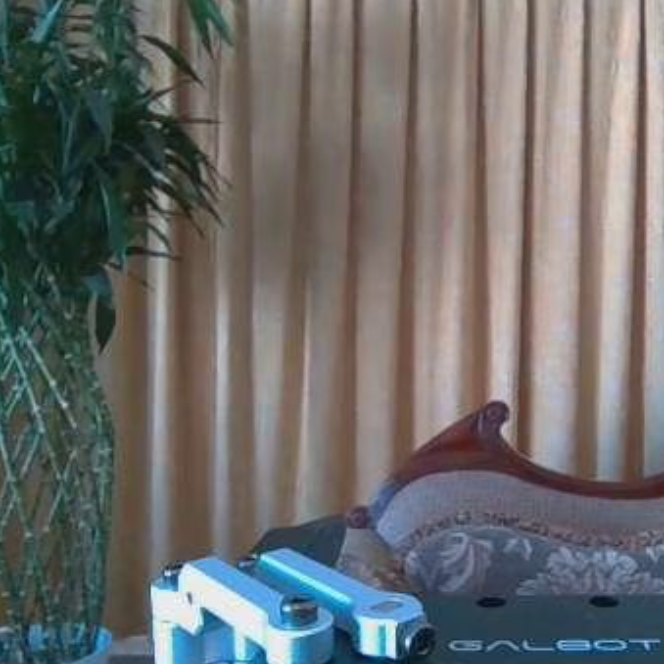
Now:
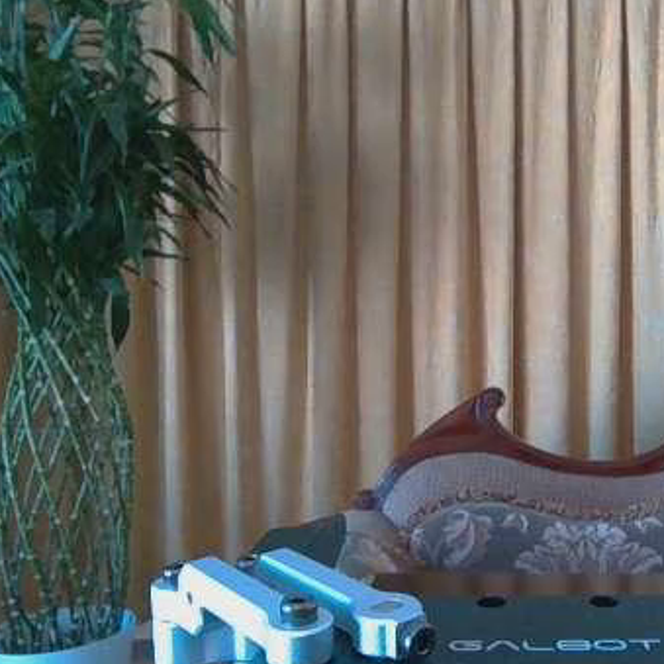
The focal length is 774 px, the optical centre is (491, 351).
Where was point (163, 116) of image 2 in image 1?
[154, 106]
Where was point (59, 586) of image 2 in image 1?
[30, 603]
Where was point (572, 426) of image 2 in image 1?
[580, 444]
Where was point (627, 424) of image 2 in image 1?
[638, 443]
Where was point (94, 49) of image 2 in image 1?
[85, 36]
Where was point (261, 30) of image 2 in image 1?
[263, 22]
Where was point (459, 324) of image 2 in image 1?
[463, 332]
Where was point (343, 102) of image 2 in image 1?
[347, 99]
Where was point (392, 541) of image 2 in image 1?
[385, 565]
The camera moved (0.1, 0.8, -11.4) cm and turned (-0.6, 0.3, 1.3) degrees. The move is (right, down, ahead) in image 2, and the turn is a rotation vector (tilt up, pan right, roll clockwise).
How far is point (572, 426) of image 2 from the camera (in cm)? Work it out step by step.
In image 1: (580, 444)
Lens distortion: small
With the camera's turn undone = (580, 444) rotated by (0.6, -0.3, -1.3) degrees = (578, 434)
Shift in y = 434 - 426 = 8 px, too small to triangulate
Depth by eye ≈ 248.2 cm
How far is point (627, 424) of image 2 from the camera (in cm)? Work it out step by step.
In image 1: (638, 443)
Lens distortion: small
With the camera's turn undone = (638, 443) rotated by (0.6, -0.3, -1.3) degrees = (636, 431)
Shift in x = 636 - 627 = 9 px, too small to triangulate
Depth by eye ≈ 249.9 cm
